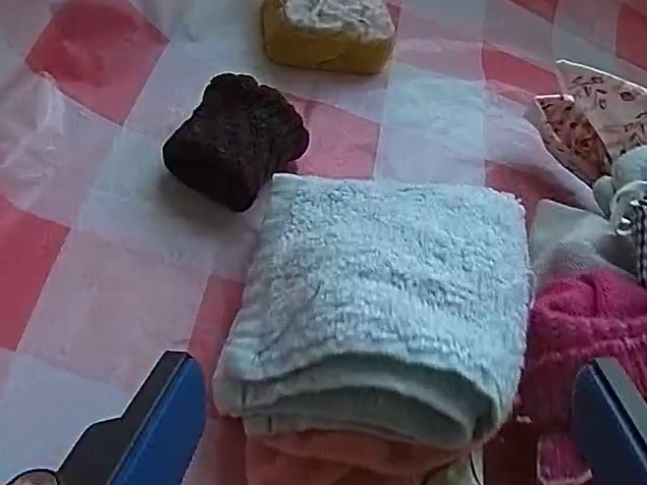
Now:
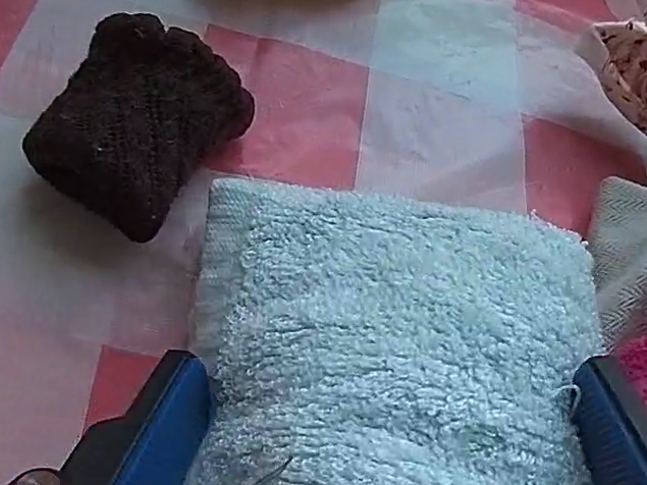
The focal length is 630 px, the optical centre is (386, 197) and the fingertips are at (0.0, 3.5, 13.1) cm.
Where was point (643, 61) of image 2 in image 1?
[572, 122]
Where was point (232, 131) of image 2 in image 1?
[295, 153]
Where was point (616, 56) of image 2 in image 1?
[552, 119]
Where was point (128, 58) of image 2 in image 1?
[236, 100]
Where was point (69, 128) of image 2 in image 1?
[201, 137]
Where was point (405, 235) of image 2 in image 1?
[391, 200]
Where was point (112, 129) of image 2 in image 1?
[229, 140]
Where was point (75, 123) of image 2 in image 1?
[204, 134]
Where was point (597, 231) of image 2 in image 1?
[531, 232]
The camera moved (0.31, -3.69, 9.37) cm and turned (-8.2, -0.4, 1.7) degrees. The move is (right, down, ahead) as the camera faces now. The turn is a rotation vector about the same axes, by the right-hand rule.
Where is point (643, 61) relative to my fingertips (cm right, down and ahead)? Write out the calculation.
Match in image 1: (572, 122)
Lens distortion: too large to triangulate
Estimated depth ≈ 21.3 cm
Right of the camera ≈ 9.4 cm
Down from the camera ≈ -5.0 cm
Offset = (right, down, depth) - fingertips = (9.4, -5.0, 21.3) - (0.0, 3.5, 13.1) = (9.4, -8.5, 8.2) cm
Between the fingers? no
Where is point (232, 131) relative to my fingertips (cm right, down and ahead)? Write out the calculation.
Match in image 1: (295, 153)
Lens distortion: small
With the camera's turn undone = (295, 153) rotated by (8.2, 0.4, -1.7) degrees = (295, 64)
Parallax in y = 64 - 131 = -67 px
Pixels from centre = 64 - 197 = -133 px
Depth = (focal length * move down - pixels from centre * move ahead) / parallax = (630 * (-3.69) - (-133) * 9.37) / (-67) = (-2324.7 - (-1246.21)) / (-67) = -1078.49 / (-67) = 16.1 cm
Right of the camera = (x - centre x) * depth / focal length = (232 - 386) * 16.1 / 630 = -3.9 cm
Down from the camera = (y - centre y) * depth / focal length = (131 - 197) * 16.1 / 630 = -1.7 cm
Offset = (right, down, depth) - fingertips = (-3.9, -1.7, 16.1) - (0.0, 3.5, 13.1) = (-3.9, -5.2, 3.0) cm
Between the fingers? no
